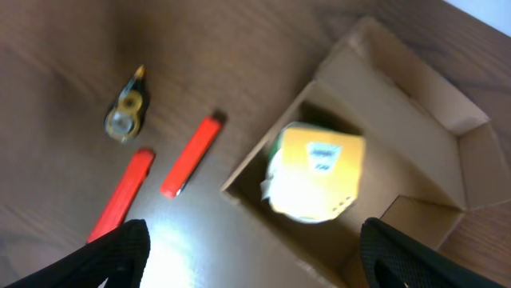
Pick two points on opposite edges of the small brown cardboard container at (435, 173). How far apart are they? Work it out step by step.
Actual size: about 19.4 cm
Opposite edges: (293, 101), (446, 236)
Apparent size = sqrt((446 - 293)^2 + (236 - 101)^2) = 204 px
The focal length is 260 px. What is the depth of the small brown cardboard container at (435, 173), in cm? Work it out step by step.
Depth = focal length * actual size / apparent size = 260 * 19.4 / 204 = 24.7 cm
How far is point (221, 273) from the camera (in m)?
0.330
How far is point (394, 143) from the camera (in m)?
0.254
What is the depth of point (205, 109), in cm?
33.9
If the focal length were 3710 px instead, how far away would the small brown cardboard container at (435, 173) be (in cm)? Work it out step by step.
Depth = focal length * actual size / apparent size = 3710 * 19.4 / 204 = 352.8 cm
